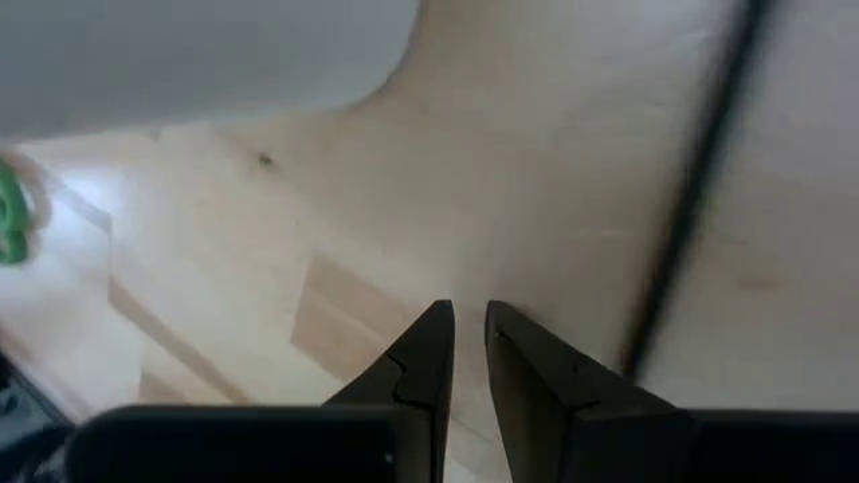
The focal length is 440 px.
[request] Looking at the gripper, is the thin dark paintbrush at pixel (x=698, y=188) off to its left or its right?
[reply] Right.
